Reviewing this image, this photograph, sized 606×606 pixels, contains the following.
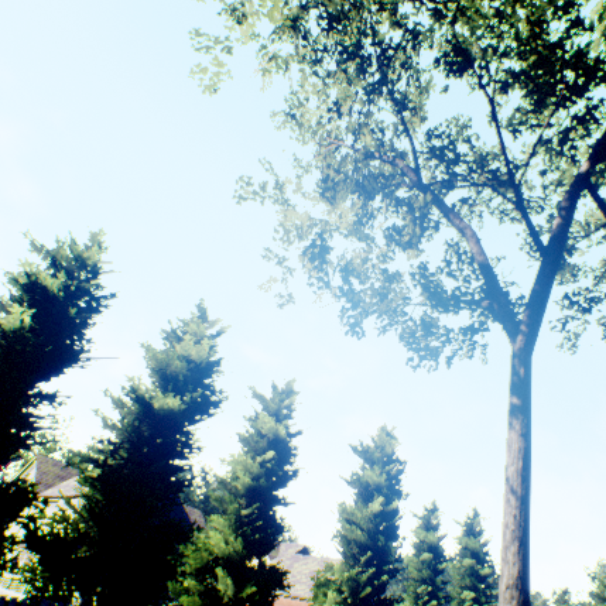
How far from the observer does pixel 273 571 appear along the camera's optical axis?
18.9 m

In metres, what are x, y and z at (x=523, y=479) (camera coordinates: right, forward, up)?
(4.51, 8.49, -3.61)

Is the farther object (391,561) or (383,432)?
(383,432)

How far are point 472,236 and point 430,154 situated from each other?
365cm

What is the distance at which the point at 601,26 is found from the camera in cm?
1240

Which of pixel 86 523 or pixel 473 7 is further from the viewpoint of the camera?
pixel 86 523

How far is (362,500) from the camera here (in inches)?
1047

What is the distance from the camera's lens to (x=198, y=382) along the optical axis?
18.3 metres

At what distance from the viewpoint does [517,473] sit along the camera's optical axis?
28.1ft

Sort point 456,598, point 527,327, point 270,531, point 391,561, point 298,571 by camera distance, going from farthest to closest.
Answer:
point 298,571 > point 456,598 > point 391,561 > point 270,531 > point 527,327

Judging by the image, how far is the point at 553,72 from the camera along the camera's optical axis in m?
11.8

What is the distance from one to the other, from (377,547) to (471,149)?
21437mm

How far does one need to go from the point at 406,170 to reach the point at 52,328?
12558mm

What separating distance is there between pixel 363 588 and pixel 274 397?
12.2 m

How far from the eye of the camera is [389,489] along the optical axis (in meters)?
27.9

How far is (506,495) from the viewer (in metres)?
8.49

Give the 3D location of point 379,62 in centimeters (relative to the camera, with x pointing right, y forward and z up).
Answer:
(232, 1369, 692)

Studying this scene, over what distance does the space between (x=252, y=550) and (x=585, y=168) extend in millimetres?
19395

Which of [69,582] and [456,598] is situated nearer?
[69,582]

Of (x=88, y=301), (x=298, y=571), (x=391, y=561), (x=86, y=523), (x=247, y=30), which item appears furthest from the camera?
(x=298, y=571)

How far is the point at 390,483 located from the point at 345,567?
217 inches

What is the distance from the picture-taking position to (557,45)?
1192 cm

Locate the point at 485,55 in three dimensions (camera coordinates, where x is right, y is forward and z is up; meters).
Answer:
(4.47, 11.08, 5.93)
